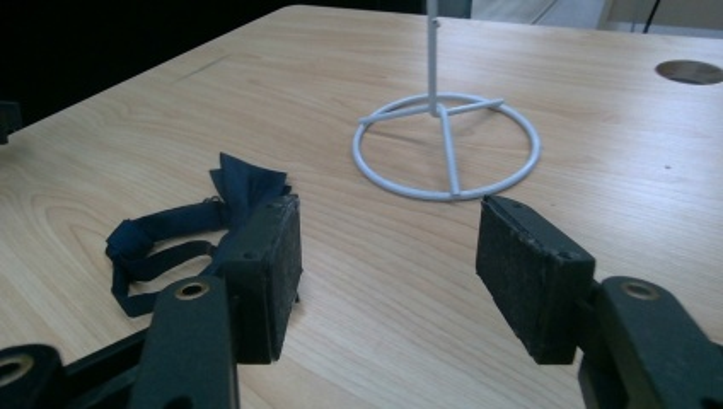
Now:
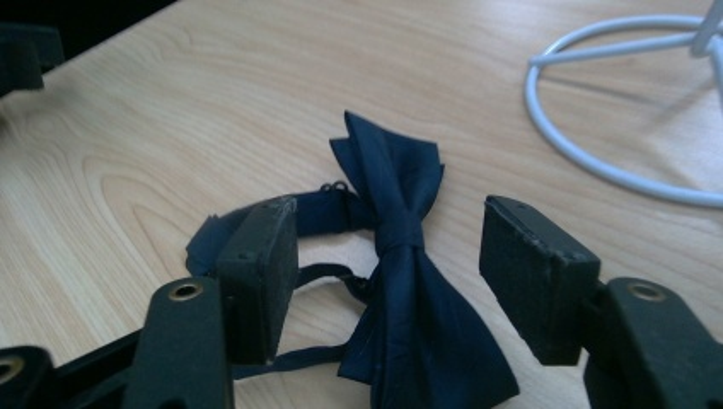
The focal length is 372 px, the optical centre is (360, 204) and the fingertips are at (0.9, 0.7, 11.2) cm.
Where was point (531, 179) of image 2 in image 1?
[343, 192]
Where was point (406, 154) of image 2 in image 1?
[260, 178]
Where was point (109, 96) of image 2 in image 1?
[58, 152]
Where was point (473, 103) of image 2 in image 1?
[320, 148]
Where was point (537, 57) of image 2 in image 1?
[364, 118]
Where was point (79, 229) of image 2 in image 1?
[25, 243]
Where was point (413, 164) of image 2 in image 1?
[264, 184]
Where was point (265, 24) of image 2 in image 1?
[188, 99]
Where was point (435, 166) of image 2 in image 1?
[280, 186]
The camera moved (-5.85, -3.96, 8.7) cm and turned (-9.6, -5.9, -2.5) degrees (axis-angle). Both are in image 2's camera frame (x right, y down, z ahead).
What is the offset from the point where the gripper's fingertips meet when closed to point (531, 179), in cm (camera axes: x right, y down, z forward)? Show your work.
Match in image 1: (343, 192)
Lens distortion: small
Without the rotation = (343, 192) rotated by (9.6, 5.9, 2.5) degrees = (383, 129)
Shift in x = 383 - 531 = -148 px
Pixels from centre = 383 - 360 = 23 px
Depth = (focal length × move right - pixels from centre × move ahead) / shift = (372 × (-5.85) - 23 × 8.7) / (-148) = (-2176.2 - 200.1) / (-148) = -2376.3 / (-148) = 16.1 cm
Right of the camera = (x - centre x) × depth / focal length = (531 - 360) × 16.1 / 372 = 7.4 cm
Down from the camera = (y - centre y) × depth / focal length = (179 - 204) × 16.1 / 372 = -1.1 cm
From the fingertips = (right, down, depth) - fingertips = (7.4, -1.1, 16.1) - (0.9, 0.7, 11.2) = (6.5, -1.8, 4.9) cm
Between the fingers? no
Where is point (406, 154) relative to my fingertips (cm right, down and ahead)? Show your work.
Match in image 1: (260, 178)
Lens distortion: small
Without the rotation = (260, 178) rotated by (9.6, 5.9, 2.5) degrees = (301, 112)
Shift in x = 301 - 406 = -105 px
Pixels from centre = 301 - 360 = -59 px
Depth = (focal length × move right - pixels from centre × move ahead) / shift = (372 × (-5.85) - (-59) × 8.7) / (-105) = (-2176.2 - (-513.3)) / (-105) = -1662.9 / (-105) = 15.8 cm
Right of the camera = (x - centre x) × depth / focal length = (406 - 360) × 15.8 / 372 = 2.0 cm
Down from the camera = (y - centre y) × depth / focal length = (154 - 204) × 15.8 / 372 = -2.1 cm
From the fingertips = (right, down, depth) - fingertips = (2.0, -2.1, 15.8) - (0.9, 0.7, 11.2) = (1.1, -2.8, 4.6) cm
Between the fingers? no
